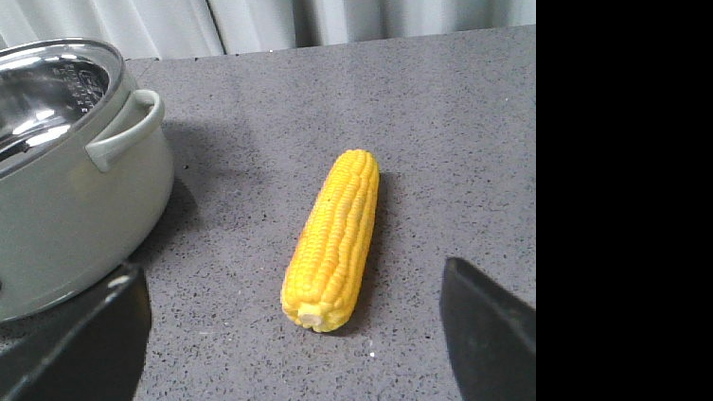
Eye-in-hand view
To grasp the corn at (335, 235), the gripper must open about 4.9cm.
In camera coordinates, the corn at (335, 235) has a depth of 31.1cm.
